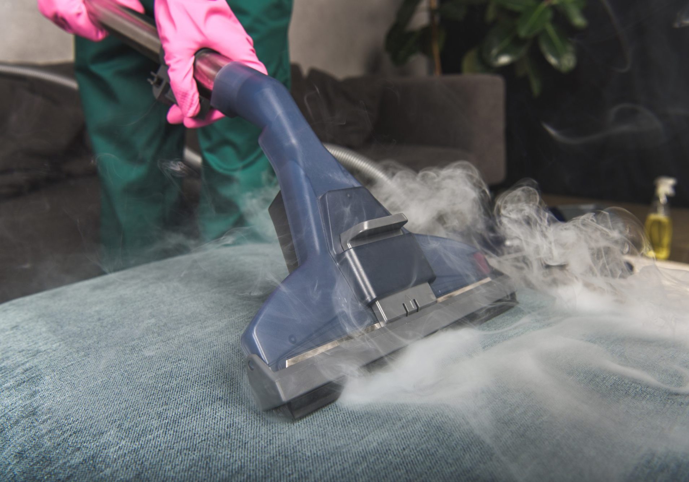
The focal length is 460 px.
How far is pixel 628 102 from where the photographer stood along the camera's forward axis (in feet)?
9.04

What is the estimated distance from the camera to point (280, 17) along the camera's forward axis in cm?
104

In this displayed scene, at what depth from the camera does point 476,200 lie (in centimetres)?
88

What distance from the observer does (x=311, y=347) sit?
1.53 feet

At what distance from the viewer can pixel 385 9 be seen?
10.9 feet

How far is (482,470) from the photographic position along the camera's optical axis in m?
0.36

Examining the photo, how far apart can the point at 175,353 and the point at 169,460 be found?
0.18 metres

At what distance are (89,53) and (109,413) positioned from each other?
97 centimetres

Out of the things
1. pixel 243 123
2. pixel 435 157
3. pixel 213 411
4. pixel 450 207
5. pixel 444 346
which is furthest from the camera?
pixel 435 157

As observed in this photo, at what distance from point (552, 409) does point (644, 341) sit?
0.21 m

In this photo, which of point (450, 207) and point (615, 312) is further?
point (450, 207)

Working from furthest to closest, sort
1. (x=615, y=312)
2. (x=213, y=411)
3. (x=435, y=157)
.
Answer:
(x=435, y=157)
(x=615, y=312)
(x=213, y=411)

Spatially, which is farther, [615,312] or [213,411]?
[615,312]

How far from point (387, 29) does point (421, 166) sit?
6.65 ft

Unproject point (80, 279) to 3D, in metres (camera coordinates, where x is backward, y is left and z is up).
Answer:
(-1.23, 0.70, -0.10)

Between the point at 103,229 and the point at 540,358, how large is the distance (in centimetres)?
111

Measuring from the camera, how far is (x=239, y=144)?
1095 millimetres

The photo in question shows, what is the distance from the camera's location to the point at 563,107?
2.99 m

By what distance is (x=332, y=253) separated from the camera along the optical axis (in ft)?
1.71

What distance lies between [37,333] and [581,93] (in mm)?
3130

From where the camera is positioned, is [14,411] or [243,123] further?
[243,123]

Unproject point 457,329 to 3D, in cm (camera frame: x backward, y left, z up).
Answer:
(-56, -14, -11)

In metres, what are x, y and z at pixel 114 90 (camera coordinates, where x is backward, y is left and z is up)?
(-1.11, 0.55, 0.36)
